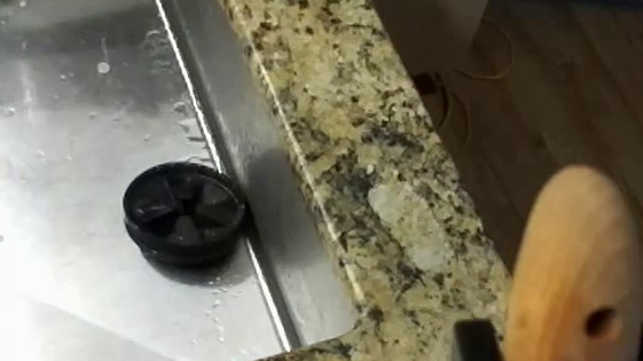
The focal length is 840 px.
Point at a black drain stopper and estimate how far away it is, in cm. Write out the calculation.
Pixel: (183, 198)
Edges: (124, 214), (245, 214)
Apparent span = 245 − 124 = 121 px
True span ≈ 8.4 cm
Distance = focal length × true span / apparent span = 840 × 8.4 / 121 = 58.3 cm
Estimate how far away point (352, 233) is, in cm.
46.4
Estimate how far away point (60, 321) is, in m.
0.573
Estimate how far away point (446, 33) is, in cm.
150.0
